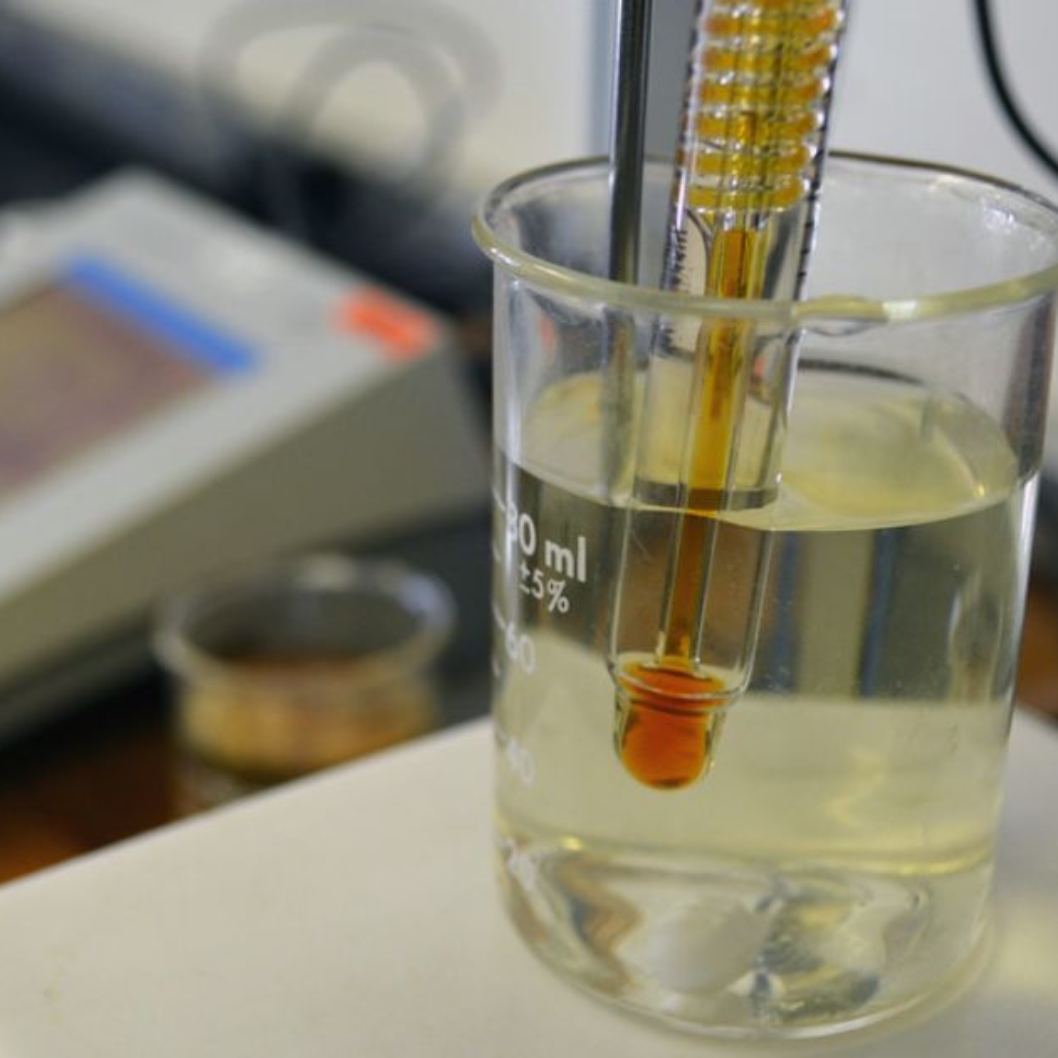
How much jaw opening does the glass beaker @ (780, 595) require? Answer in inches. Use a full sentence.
The glass beaker @ (780, 595) is approximately 1.8 inches in width.
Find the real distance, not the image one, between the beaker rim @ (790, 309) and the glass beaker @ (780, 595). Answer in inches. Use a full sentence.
The 3D distance between the beaker rim @ (790, 309) and the glass beaker @ (780, 595) comes to 1.1 inches.
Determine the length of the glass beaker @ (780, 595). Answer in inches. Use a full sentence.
Physically, the glass beaker @ (780, 595) is about 3.1 inches in length.
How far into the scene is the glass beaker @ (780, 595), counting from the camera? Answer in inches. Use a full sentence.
The range from the camera to the glass beaker @ (780, 595) is 10.4 inches.
